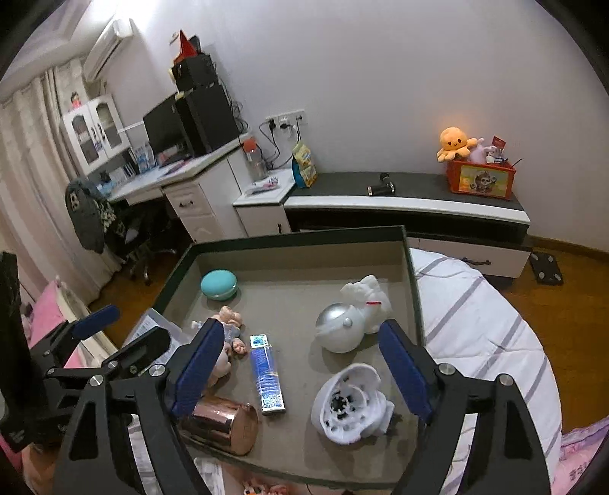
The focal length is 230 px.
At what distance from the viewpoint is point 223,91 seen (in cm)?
100.6

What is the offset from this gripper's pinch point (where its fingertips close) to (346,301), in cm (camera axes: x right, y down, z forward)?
(3.7, -0.4, 5.7)

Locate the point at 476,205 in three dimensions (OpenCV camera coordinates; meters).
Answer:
(0.737, -0.236, 0.756)

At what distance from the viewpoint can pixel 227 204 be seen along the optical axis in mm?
1168

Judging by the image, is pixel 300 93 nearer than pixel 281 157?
Yes

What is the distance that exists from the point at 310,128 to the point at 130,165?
1912mm

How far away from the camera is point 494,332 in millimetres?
160

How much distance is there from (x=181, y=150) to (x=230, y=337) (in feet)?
5.462

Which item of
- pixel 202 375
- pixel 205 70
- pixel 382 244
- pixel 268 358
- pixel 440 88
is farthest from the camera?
pixel 205 70

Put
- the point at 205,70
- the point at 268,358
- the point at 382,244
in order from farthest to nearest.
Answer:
1. the point at 205,70
2. the point at 382,244
3. the point at 268,358

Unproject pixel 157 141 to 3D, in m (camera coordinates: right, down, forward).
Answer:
(-1.038, -0.882, 1.323)

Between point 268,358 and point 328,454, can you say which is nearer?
point 328,454

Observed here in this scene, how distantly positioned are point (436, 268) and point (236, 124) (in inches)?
52.67

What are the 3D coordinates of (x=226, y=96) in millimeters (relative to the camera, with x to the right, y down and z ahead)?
(-431, -971, 1081)

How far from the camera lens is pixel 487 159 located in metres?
0.718

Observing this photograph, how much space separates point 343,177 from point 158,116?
131.7 centimetres

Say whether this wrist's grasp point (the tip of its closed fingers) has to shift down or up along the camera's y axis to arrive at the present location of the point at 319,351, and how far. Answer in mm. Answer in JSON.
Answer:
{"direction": "down", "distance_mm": 47}

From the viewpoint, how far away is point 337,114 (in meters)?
1.009

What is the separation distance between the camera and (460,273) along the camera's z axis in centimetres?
22.5

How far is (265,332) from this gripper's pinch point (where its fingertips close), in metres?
0.119

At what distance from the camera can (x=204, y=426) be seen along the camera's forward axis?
13.2 cm

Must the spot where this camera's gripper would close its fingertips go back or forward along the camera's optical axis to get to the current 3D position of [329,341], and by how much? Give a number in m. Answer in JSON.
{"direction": "forward", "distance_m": 0.054}

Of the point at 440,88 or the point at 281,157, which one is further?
the point at 281,157

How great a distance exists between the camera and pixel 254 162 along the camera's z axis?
1248 mm

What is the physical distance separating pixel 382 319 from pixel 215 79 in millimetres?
1398

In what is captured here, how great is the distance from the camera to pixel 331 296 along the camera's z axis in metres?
0.250

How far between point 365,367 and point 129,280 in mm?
2279
